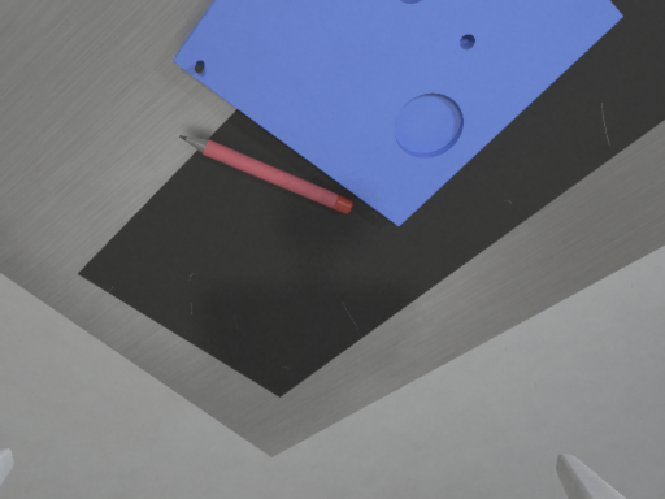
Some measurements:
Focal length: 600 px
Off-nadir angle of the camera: 36°
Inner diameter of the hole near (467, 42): 1 cm
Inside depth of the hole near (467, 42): 1 cm
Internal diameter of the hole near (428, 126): 5 cm
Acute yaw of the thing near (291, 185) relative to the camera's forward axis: 59°
